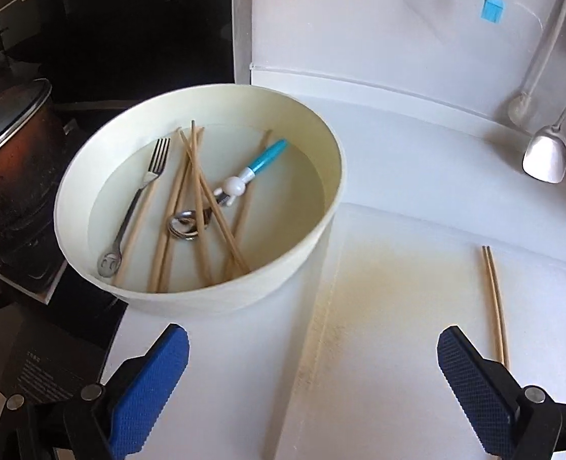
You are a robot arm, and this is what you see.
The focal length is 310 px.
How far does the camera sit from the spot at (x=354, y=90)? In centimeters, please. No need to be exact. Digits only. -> 47
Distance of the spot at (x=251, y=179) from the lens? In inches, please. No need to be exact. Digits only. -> 13
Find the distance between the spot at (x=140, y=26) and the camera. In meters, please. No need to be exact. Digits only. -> 0.37
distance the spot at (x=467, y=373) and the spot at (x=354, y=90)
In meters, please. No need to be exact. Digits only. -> 0.49
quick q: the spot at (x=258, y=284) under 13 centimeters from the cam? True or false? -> False
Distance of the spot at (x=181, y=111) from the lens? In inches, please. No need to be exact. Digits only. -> 15
